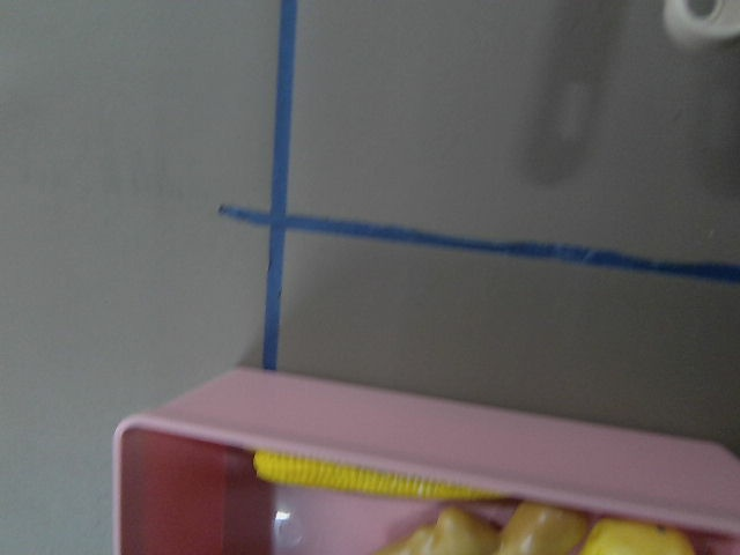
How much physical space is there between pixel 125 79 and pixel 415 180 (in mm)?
191

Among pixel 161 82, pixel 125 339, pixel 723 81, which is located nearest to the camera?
pixel 723 81

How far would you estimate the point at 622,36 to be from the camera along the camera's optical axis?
27.4 cm

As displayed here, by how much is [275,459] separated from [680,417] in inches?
8.98

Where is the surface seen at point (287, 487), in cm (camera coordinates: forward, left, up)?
(35.7, 5.5, -13.7)

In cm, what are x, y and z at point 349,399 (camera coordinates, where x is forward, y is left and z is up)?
(30.9, 1.2, -6.8)

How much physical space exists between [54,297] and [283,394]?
0.189m

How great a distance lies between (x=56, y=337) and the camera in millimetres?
376

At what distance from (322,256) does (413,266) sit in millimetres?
56

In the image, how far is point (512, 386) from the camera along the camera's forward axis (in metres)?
0.317

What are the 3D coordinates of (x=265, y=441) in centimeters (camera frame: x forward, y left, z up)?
(24.1, 4.7, -7.2)

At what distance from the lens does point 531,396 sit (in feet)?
1.035

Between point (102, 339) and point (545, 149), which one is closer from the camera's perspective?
point (545, 149)

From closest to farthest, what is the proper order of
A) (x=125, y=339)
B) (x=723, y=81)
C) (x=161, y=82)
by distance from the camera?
1. (x=723, y=81)
2. (x=161, y=82)
3. (x=125, y=339)

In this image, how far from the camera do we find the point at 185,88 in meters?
0.324

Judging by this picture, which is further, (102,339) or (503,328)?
(102,339)

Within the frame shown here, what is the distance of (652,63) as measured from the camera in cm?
27.4

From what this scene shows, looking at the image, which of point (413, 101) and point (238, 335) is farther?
point (238, 335)

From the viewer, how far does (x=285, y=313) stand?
0.338 metres

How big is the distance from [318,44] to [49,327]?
267 mm

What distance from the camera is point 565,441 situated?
0.916 feet

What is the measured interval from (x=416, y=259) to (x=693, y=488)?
0.175 metres

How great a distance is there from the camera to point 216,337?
0.351 metres
